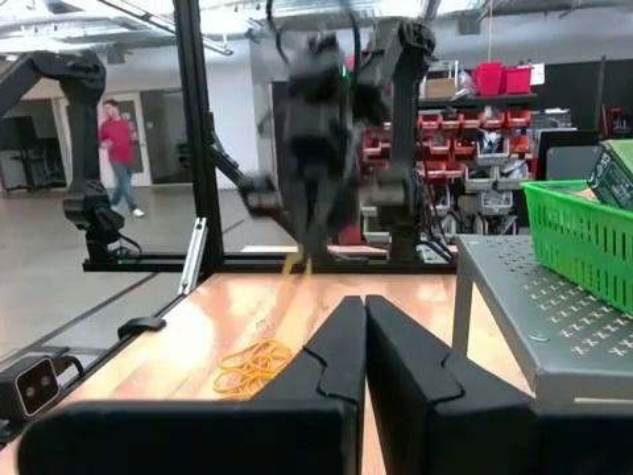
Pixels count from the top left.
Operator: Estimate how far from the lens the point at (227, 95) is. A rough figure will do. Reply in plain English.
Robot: Its depth is about 4.7 m.
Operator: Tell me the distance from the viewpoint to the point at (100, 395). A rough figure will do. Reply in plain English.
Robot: About 0.4 m from the camera.
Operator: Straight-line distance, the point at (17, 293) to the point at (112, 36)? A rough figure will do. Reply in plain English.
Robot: Best guess: 2.9 m.
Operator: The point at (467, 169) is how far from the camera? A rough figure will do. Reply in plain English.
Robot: Looks like 2.2 m.
